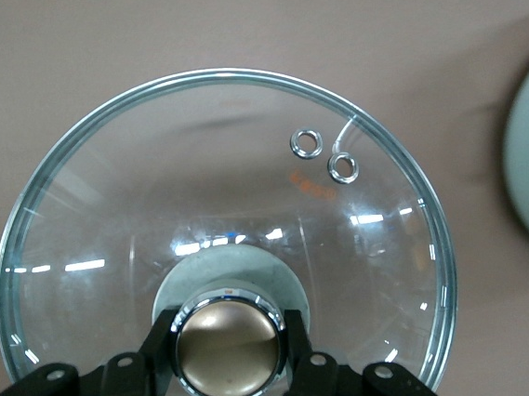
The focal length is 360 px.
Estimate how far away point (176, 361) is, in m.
0.131
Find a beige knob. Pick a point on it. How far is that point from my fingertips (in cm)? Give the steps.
Where the fingertips would meet: pixel (230, 329), depth ≈ 16.4 cm
Beige knob: pixel (228, 344), depth ≈ 13.2 cm
Forward = object depth - fingertip depth = 13.2 - 16.4 = -3.2 cm
Right of the fingertips ≈ 0.1 cm
Down from the fingertips ≈ -0.6 cm
Total distance = √(forward² + right² + down²) = √((-3.2)² + 0.1² + (-0.6)²) = 3.3 cm
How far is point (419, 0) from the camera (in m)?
0.310
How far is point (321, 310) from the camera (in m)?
0.272
